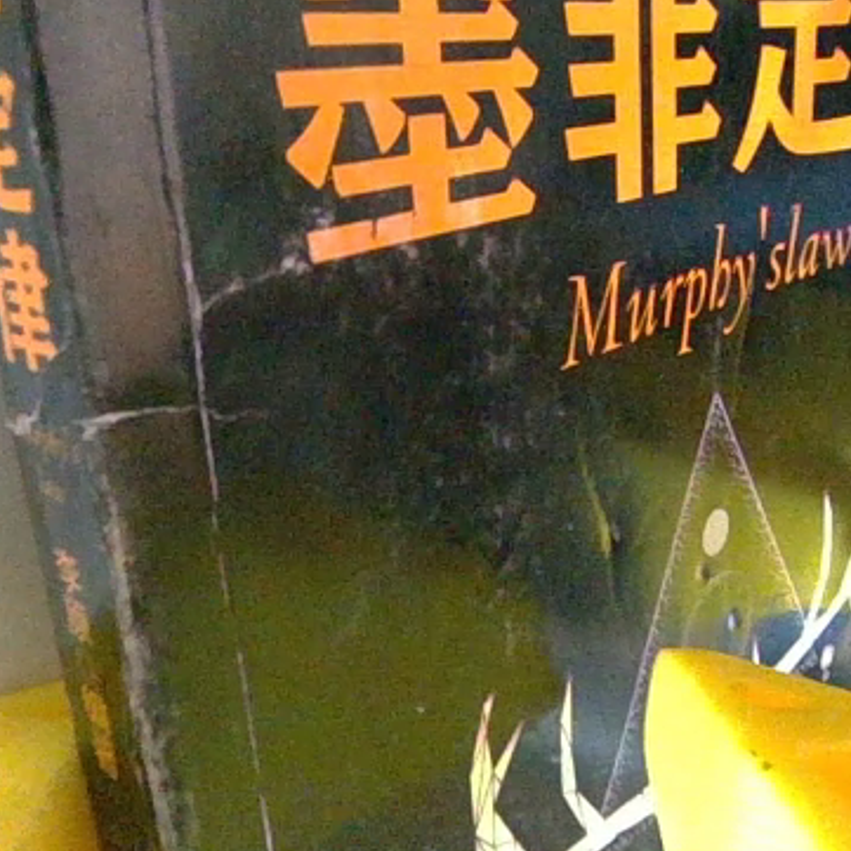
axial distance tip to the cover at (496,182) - 1.0 centimetres.
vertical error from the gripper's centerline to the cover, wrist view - Up: 5.0 centimetres.
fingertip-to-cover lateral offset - Right: 0.7 centimetres.
